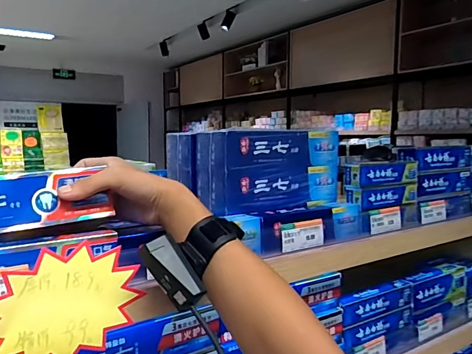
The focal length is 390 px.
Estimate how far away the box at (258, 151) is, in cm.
61.0
